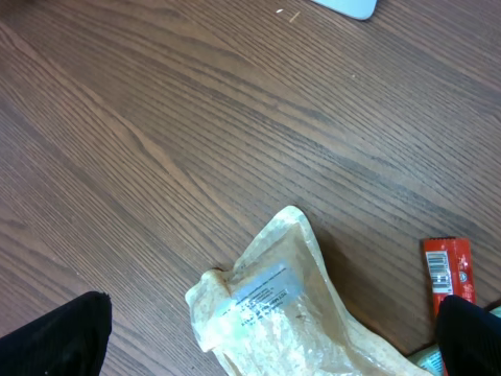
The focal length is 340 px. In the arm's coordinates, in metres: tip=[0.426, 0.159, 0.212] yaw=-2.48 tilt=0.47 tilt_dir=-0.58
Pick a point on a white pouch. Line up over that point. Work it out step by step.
White pouch: at (272, 322)
Spot straight below the gripper: (315, 229)
Gap right in the picture ≈ -0.032 m
Gap up in the picture ≈ -0.073 m
Picture right, in the arm's axes = (cos(yaw), sin(yaw)) = (cos(-2.48), sin(-2.48)) = (-0.789, -0.614)
Picture up, in the arm's axes = (-sin(yaw), cos(yaw)) = (0.614, -0.789)
Move = gap right × picture right + gap up × picture up = -0.032 × (-0.789, -0.614) + (-0.073) × (0.614, -0.789) = (-0.020, 0.077) m
New position = tip + move = (0.426, 0.159) + (-0.020, 0.077) = (0.406, 0.236) m
Length of the move = √((-0.020)² + 0.077²) = 0.080 m
Lined up to begin with (within 0.02 m)? 0.080 ≥ 0.02, so no
